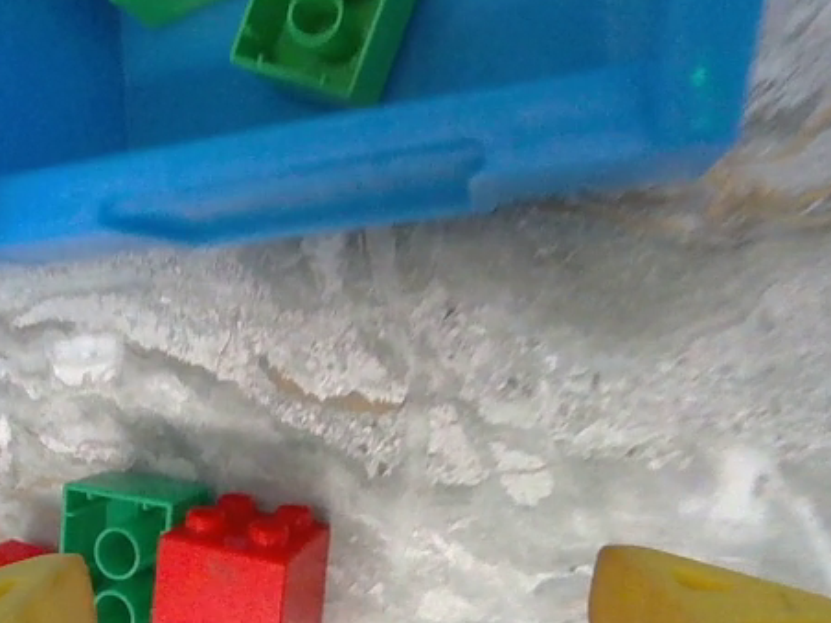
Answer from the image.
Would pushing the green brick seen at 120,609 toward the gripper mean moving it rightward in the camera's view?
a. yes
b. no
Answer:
a. yes
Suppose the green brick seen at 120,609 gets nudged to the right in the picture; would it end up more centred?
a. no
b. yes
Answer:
b. yes
